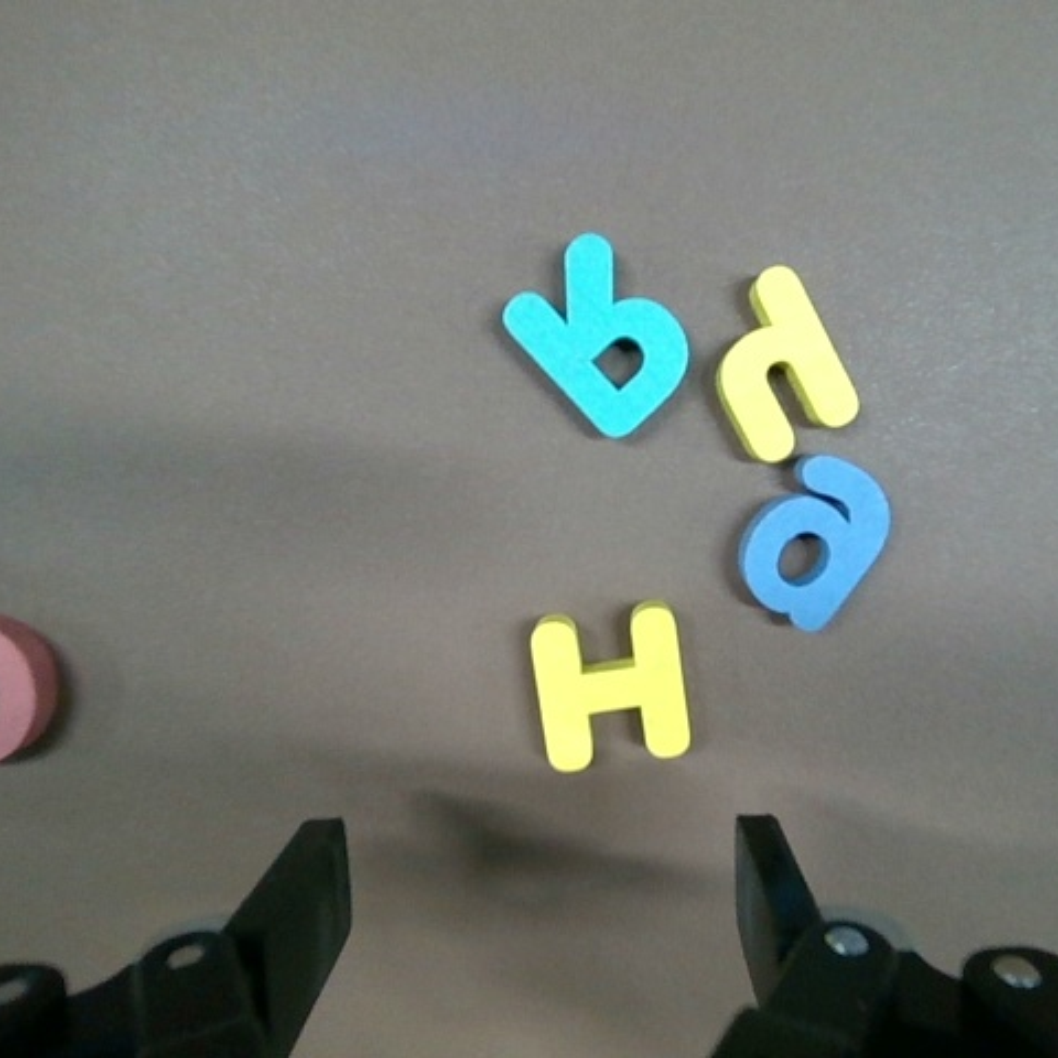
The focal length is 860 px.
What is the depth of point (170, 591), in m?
0.18
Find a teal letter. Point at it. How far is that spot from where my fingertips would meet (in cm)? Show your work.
Where the fingertips would meet: pixel (541, 843), depth ≈ 16.4 cm
Teal letter: pixel (598, 338), depth ≈ 16.5 cm
Ahead = object depth − fingertip depth = 16.5 − 16.4 = 0.1 cm
Right of the fingertips ≈ 1.1 cm
Down from the fingertips ≈ -9.7 cm
Straight-line distance = √(ahead² + right² + down²) = √(0.1² + 1.1² + (-9.7)²) = 9.8 cm
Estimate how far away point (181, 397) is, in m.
0.17
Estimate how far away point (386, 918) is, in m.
0.19
